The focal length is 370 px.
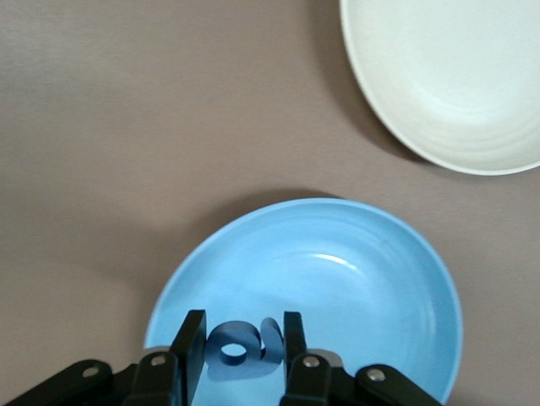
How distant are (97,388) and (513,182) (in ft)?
0.908

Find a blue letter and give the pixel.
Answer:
(242, 349)

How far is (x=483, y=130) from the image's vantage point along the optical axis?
0.790ft

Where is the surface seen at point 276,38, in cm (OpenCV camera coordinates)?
(0.4, -9.7, 21.9)

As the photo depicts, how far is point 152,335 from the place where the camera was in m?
0.207

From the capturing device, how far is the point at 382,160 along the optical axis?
0.240 meters

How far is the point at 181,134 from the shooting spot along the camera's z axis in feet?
0.717

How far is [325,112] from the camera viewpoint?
0.754 feet

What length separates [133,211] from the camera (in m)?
0.221

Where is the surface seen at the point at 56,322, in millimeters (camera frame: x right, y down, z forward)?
(-131, 73, 224)

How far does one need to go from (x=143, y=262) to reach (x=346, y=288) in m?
0.131

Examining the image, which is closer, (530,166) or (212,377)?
(212,377)

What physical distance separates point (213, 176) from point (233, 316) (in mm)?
89

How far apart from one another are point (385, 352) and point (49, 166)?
0.244 m

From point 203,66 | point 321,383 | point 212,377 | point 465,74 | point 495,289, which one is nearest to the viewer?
point 321,383

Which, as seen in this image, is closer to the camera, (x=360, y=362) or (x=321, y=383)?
(x=321, y=383)

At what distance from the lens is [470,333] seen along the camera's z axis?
0.893 feet

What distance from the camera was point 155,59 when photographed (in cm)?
21.0
